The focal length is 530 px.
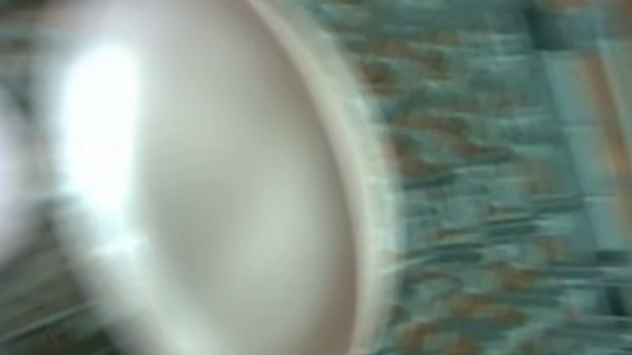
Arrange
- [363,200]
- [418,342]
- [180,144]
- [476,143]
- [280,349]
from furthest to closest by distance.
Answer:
[476,143] > [418,342] > [180,144] > [280,349] > [363,200]

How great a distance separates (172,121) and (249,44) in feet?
0.210

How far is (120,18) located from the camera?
0.227m

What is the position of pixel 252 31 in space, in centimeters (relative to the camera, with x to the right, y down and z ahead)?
(-2.2, -5.0, 19.1)

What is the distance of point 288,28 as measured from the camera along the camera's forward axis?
0.564ft

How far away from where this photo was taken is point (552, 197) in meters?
0.401

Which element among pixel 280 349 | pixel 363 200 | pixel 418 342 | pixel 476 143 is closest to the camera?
pixel 363 200

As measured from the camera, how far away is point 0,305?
277 millimetres

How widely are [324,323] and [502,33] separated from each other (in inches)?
12.00

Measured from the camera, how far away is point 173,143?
0.801 feet

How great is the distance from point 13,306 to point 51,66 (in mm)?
126

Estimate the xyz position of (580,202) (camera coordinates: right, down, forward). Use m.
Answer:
(0.208, 0.019, 0.402)

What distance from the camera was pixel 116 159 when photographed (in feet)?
0.860

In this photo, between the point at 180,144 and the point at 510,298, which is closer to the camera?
the point at 180,144

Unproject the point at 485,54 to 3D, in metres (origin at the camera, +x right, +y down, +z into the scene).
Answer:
(0.130, -0.093, 0.404)

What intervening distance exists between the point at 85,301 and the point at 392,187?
0.662ft

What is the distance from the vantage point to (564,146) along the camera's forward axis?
0.401m

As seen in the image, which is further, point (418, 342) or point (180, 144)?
point (418, 342)

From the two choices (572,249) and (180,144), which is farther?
(572,249)

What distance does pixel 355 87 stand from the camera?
1.204ft

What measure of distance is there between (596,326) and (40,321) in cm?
38.8

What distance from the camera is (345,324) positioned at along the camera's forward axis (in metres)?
0.182

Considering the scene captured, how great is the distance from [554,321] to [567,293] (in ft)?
0.082
